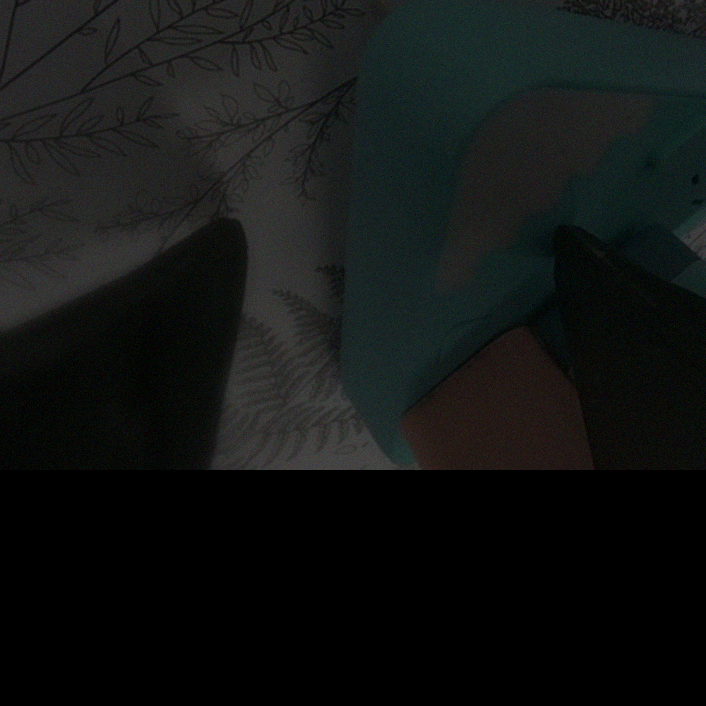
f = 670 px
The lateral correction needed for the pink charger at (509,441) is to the right.
